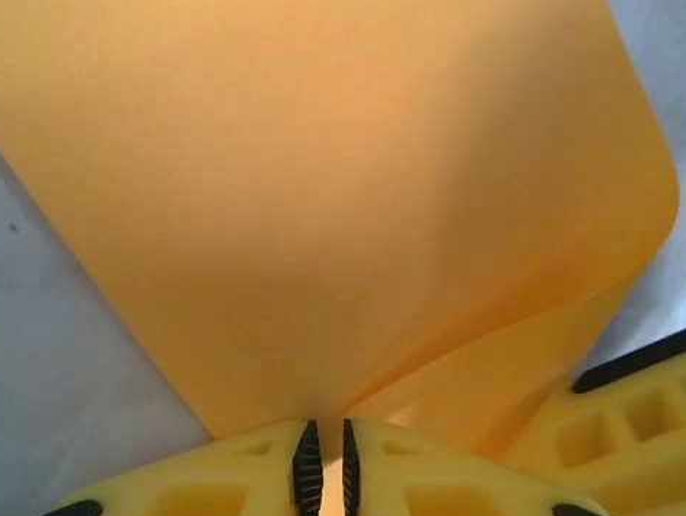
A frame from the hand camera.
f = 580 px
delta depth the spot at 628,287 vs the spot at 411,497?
3.0 inches
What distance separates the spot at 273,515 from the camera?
2.5 inches
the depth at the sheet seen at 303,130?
3.1 inches
